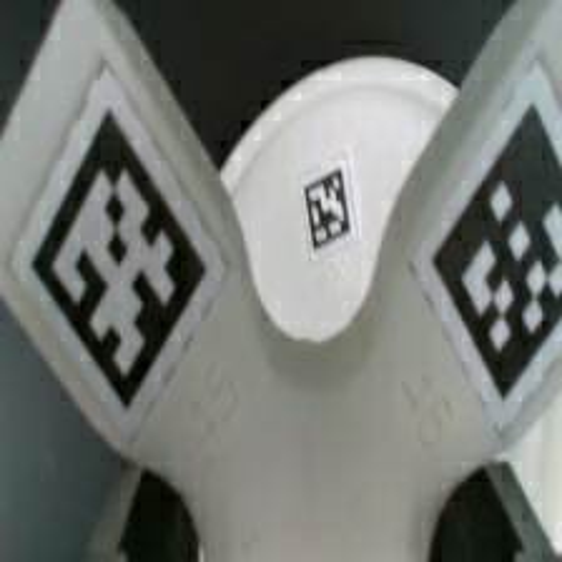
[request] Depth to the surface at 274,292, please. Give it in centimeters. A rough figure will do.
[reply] ~20 centimetres
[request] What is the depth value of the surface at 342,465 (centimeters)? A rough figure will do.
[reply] ~7 centimetres
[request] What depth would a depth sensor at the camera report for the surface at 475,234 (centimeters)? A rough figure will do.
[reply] ~6 centimetres
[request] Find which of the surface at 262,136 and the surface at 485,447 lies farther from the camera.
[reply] the surface at 262,136
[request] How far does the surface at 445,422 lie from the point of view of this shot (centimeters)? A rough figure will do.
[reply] ~7 centimetres
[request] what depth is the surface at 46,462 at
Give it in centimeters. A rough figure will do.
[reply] ~21 centimetres
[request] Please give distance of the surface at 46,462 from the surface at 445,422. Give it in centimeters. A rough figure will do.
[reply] ~21 centimetres
